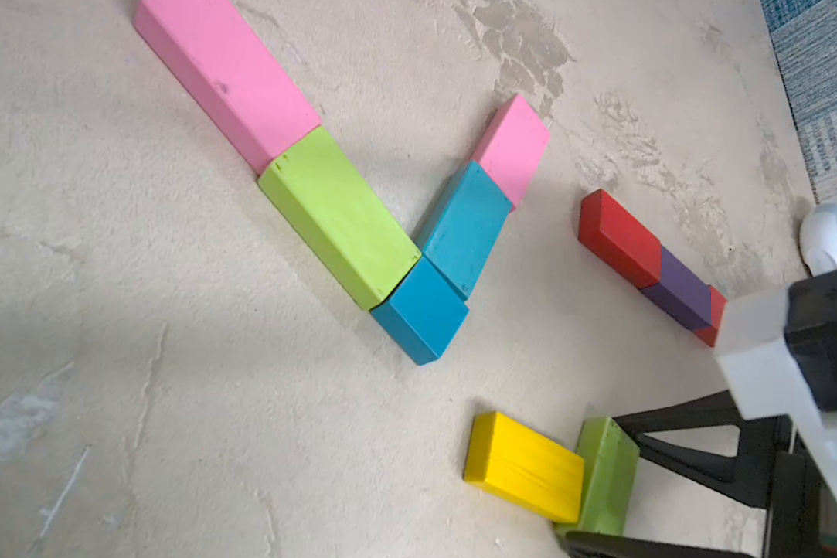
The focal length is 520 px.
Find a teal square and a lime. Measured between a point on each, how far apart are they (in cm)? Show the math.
Teal square: pixel (420, 312), depth ≈ 20.2 cm
Lime: pixel (339, 216), depth ≈ 18.8 cm
Difference across the image ≈ 4.3 cm
Depth difference = 20.2 - 18.8 = 1.4 cm
Distance = sqrt(difference across the image^2 + depth difference^2) = sqrt(4.3^2 + 1.4^2) = 4.5 cm
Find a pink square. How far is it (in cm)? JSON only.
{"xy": [513, 148], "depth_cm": 26.1}
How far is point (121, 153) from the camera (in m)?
0.162
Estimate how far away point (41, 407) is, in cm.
13.8
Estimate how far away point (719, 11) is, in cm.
53.2
